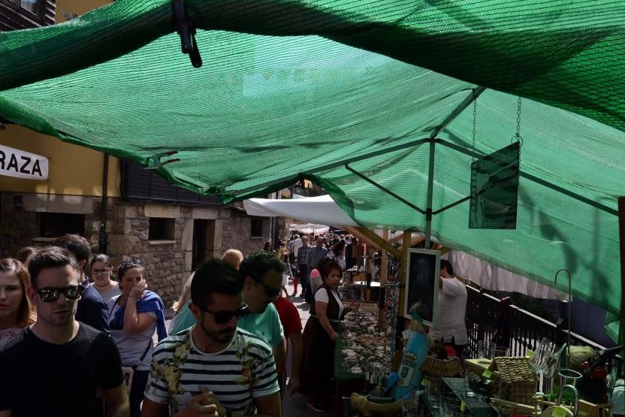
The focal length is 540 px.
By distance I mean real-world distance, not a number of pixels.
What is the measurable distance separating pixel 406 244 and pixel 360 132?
305 centimetres

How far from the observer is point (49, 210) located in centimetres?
1057

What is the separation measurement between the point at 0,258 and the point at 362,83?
10.3 m

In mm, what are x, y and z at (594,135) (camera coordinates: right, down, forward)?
(1493, -385, 2872)

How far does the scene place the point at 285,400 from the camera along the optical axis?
667 cm

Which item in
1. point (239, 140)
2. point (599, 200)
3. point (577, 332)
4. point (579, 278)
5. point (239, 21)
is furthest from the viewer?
point (577, 332)

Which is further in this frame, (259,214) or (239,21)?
(259,214)

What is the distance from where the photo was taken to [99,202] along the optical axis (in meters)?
11.2

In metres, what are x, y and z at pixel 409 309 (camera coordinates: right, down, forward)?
(0.76, 0.79, 4.25)

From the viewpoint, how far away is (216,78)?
2.36 metres

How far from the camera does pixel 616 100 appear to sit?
1427 millimetres

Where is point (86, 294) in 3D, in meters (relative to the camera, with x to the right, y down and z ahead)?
(-1.63, 0.62, 3.92)

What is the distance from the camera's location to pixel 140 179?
1192 centimetres

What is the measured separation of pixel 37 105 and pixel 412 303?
9.51 ft

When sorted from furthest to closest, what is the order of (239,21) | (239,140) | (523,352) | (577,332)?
(577,332) > (523,352) > (239,140) > (239,21)

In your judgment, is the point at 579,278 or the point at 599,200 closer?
the point at 599,200

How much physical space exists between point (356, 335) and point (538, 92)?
524 centimetres

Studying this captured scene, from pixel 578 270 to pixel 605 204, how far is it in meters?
1.16

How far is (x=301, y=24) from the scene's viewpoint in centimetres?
133

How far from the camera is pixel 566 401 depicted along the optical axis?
2432mm

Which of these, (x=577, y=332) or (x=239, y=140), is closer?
(x=239, y=140)

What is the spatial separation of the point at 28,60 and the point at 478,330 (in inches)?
349

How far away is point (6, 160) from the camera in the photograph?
7.61 meters
